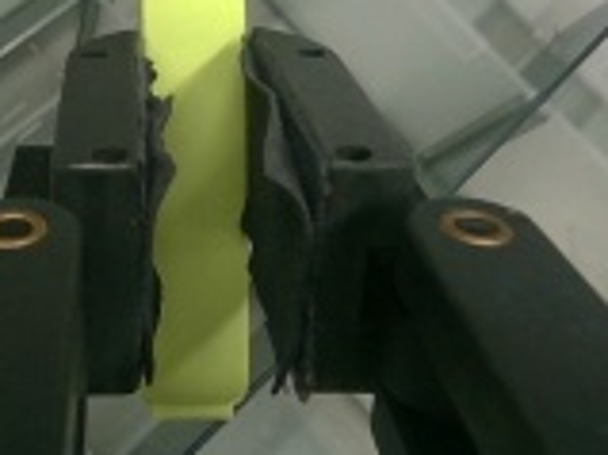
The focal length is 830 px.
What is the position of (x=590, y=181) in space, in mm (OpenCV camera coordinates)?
(50, -9, 160)

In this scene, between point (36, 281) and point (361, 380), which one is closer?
point (36, 281)

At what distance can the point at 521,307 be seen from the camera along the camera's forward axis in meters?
0.070

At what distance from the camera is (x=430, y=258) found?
0.075 meters

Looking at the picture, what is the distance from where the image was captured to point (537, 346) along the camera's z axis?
0.066 m

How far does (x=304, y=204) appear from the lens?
0.275ft

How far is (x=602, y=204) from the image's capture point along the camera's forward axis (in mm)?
162

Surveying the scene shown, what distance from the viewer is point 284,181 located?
0.288 ft

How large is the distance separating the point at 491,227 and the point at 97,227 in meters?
0.037

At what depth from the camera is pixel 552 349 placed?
0.217 ft

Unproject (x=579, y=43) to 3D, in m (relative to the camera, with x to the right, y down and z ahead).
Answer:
(0.052, -0.036, 0.170)

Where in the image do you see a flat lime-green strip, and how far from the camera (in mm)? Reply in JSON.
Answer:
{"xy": [196, 158], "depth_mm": 99}

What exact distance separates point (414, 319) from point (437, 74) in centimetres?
9.9

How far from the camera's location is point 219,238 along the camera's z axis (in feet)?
0.327

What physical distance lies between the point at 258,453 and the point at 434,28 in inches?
3.41

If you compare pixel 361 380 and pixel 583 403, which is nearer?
pixel 583 403
